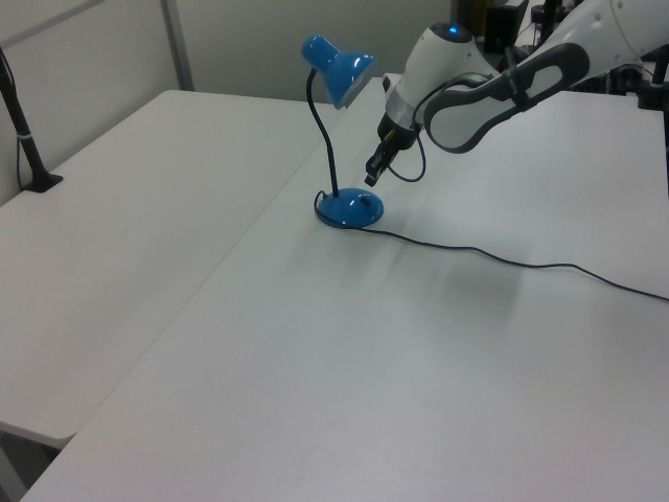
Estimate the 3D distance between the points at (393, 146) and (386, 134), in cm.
2.7
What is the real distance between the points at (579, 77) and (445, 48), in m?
0.216
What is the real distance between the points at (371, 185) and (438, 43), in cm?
34.6
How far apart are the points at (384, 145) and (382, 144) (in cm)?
0.5
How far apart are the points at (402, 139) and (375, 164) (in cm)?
6.9
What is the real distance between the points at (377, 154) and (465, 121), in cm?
25.0
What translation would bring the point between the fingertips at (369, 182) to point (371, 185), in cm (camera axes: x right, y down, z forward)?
0.4, 0.7, -0.8
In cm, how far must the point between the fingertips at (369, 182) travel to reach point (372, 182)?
1.8
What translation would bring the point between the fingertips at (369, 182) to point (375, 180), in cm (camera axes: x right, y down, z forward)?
1.1, -0.2, -2.1
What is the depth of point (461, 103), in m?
0.955
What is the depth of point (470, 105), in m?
0.949
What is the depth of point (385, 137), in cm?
115.5
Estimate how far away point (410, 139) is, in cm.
114.7
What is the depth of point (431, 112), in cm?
98.7
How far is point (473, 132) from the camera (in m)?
0.967
